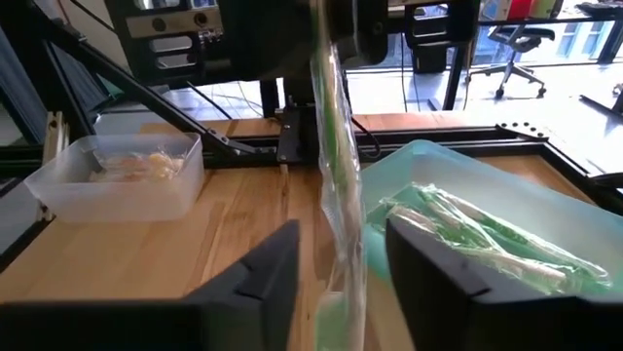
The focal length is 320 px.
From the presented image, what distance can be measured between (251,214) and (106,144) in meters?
0.260

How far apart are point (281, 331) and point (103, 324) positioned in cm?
4.8

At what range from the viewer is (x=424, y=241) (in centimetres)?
8.5

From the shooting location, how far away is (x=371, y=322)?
0.290 m

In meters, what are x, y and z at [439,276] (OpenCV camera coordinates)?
(0.026, 0.022, 0.068)

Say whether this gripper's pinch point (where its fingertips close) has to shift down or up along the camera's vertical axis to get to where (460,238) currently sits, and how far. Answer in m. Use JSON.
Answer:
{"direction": "down", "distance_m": 0.050}

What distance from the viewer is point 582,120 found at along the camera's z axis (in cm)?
241.9

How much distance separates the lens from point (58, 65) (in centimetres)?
41.3

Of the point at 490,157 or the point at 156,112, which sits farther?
the point at 490,157

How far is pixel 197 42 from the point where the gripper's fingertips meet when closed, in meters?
0.118

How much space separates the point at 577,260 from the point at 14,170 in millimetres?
785

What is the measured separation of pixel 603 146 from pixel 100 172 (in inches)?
109.37

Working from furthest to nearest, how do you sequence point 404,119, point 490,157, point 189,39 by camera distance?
point 404,119 → point 490,157 → point 189,39

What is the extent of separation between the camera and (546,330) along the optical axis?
0.136 ft

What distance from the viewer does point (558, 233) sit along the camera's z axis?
33.8cm

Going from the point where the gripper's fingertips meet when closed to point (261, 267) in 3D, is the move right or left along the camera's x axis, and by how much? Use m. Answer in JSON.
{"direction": "left", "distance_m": 0.023}

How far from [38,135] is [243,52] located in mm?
2551

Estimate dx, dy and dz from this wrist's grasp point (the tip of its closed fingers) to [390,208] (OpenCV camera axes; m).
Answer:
(0.082, 0.023, 0.295)

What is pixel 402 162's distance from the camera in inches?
16.78

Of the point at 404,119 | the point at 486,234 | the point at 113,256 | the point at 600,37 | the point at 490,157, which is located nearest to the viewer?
the point at 486,234

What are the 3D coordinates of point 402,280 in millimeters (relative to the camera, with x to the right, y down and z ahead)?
(24, 30, 89)

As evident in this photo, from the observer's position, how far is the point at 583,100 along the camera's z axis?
275.4 centimetres

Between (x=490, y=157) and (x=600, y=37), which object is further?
(x=600, y=37)

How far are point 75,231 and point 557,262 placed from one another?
1.830 feet

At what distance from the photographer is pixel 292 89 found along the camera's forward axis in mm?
443

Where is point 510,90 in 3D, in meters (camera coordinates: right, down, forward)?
(1.846, -0.816, 3.007)
